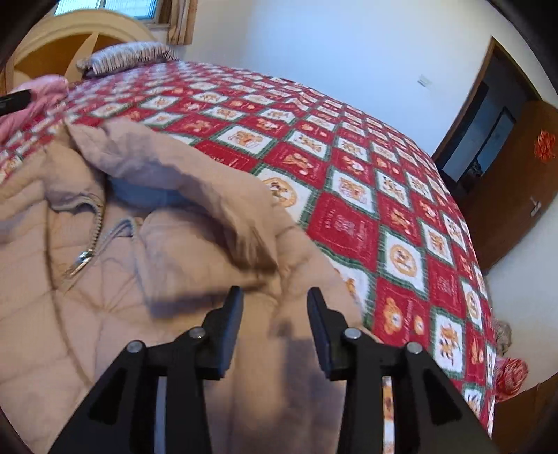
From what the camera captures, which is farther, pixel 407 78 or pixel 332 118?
pixel 407 78

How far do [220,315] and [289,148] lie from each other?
1.072 feet

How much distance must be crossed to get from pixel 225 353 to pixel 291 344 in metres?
0.067

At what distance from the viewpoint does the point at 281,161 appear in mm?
311

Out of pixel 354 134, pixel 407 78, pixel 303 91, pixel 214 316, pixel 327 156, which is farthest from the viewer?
pixel 407 78

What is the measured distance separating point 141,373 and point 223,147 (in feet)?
1.008

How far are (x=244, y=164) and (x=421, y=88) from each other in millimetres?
1898

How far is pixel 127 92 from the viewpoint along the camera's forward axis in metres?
0.429

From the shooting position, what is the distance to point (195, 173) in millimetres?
137

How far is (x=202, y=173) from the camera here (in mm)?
140

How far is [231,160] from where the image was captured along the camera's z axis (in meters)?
0.280

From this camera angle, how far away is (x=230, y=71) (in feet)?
2.648

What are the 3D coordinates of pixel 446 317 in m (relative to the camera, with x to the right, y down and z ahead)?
(0.236, 0.107, 0.205)

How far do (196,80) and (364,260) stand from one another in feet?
2.481

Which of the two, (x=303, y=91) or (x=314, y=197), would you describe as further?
(x=303, y=91)

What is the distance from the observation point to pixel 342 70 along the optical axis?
126.9 cm

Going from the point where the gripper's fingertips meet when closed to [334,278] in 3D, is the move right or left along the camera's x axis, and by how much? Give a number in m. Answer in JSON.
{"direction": "right", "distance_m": 0.053}

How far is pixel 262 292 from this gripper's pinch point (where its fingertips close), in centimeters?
3.2

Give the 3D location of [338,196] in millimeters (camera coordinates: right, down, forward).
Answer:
(94, -60, 294)

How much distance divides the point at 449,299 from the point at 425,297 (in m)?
0.067

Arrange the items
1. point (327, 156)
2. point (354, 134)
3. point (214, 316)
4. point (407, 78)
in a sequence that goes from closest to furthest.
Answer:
point (214, 316)
point (327, 156)
point (354, 134)
point (407, 78)

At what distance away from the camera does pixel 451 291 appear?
0.237 metres

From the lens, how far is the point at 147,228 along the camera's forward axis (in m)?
0.147

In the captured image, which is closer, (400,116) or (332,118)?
(332,118)

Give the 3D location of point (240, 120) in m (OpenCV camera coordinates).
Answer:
(-0.064, -0.237, 0.382)

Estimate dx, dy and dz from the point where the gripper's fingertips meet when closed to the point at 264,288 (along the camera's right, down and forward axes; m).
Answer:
(-0.007, 0.001, 0.032)

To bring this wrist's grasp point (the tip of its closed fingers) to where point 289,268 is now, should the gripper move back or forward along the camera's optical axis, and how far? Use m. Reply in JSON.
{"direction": "forward", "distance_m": 0.047}
